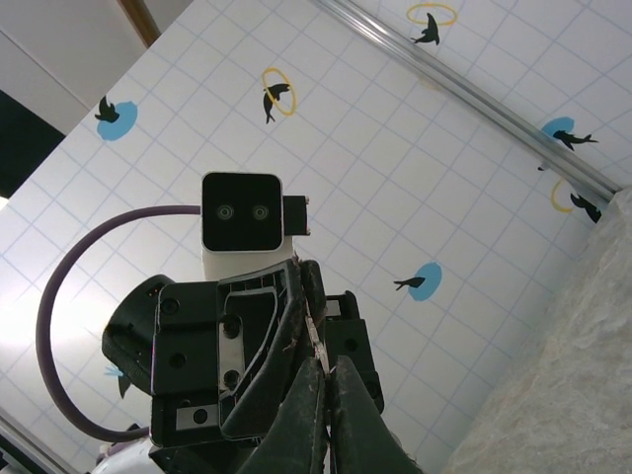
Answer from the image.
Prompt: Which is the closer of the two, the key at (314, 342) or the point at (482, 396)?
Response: key at (314, 342)

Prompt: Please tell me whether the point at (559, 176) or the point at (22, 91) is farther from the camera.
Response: point at (22, 91)

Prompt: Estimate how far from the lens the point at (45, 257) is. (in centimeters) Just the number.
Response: 72.8

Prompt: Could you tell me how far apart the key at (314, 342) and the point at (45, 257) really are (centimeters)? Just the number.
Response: 80.2

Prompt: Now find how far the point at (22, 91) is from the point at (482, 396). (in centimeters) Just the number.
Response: 183.5

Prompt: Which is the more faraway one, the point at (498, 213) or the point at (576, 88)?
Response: point at (498, 213)

